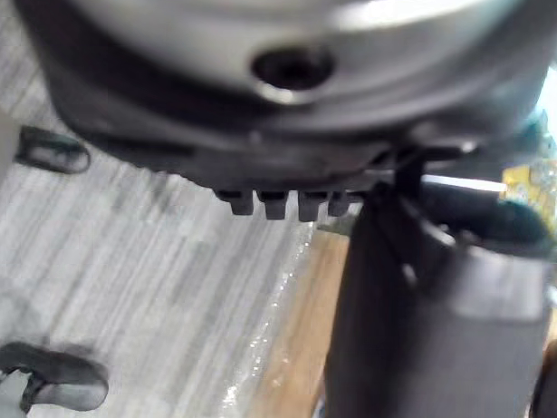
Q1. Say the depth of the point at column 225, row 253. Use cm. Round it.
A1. 70

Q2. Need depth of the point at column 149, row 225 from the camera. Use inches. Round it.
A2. 24

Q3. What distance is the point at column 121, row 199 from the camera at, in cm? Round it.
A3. 58

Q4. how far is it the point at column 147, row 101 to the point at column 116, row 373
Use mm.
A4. 757

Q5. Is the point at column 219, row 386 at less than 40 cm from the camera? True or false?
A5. False.

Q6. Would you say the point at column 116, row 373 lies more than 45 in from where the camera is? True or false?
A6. False.

